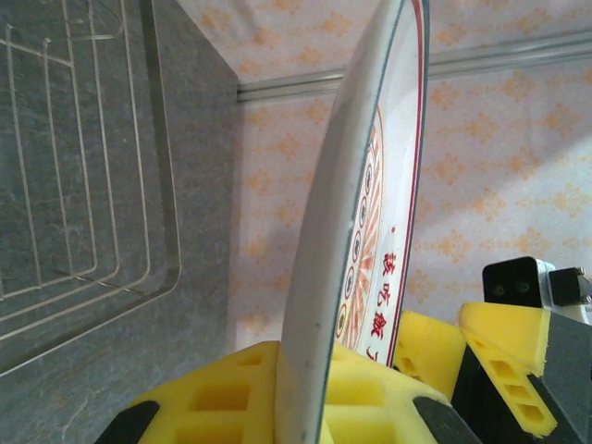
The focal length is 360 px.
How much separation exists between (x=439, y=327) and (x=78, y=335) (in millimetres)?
339

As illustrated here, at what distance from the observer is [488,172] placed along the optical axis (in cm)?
64.5

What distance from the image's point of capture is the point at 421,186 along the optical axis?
677 millimetres

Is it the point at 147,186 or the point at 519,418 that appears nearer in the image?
the point at 519,418

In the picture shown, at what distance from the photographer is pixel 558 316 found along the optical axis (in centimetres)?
17.2

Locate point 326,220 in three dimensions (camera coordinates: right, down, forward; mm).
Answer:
(6, 0, 61)

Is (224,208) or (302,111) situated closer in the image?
(224,208)

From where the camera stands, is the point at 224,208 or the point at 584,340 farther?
the point at 224,208

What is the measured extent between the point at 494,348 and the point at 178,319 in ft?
1.481

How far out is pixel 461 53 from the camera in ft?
2.142

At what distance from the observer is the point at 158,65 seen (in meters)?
0.490

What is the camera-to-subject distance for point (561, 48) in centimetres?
61.6

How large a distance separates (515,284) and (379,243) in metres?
0.145

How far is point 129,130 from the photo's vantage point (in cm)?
44.2

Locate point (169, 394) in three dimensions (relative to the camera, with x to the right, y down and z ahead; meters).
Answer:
(-0.022, 0.031, 0.066)

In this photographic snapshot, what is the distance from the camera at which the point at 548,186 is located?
612mm

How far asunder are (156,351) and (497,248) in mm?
566
